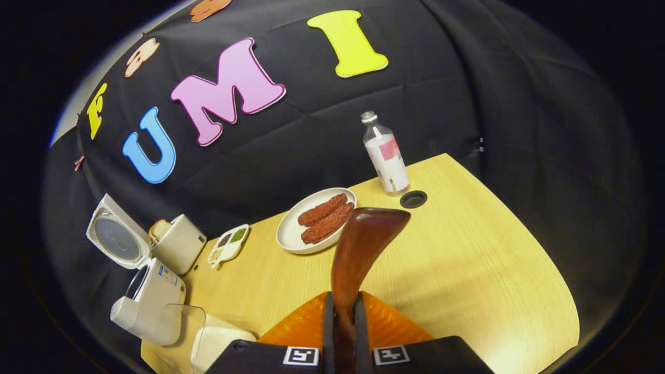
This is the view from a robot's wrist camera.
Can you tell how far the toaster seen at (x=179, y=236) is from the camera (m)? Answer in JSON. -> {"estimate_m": 0.567}
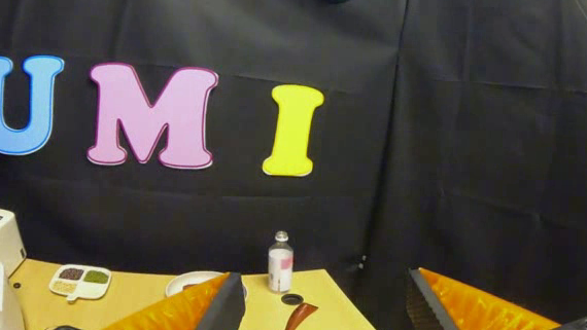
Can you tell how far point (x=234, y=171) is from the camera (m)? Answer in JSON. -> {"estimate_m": 0.952}
